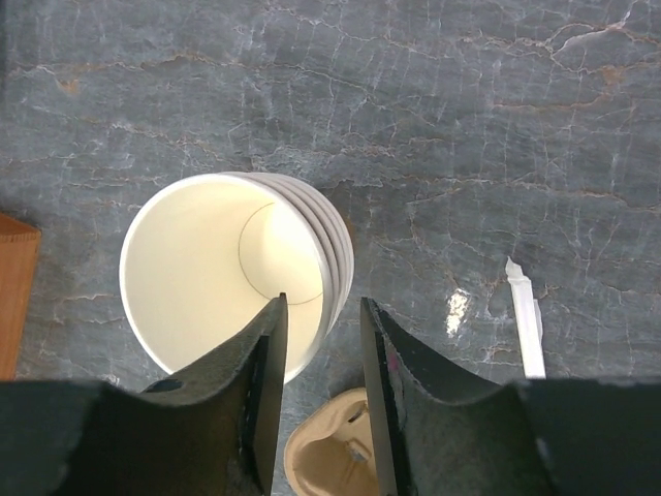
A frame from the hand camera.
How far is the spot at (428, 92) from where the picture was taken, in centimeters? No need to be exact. Approximately 26 cm.
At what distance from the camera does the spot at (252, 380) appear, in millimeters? Approximately 86 mm.
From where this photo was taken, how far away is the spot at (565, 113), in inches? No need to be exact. Approximately 10 in.
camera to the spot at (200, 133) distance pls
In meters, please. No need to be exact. Approximately 0.30 m.
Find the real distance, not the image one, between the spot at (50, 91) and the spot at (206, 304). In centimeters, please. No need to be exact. Approximately 26 cm.
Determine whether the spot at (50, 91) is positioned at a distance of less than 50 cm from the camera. Yes.
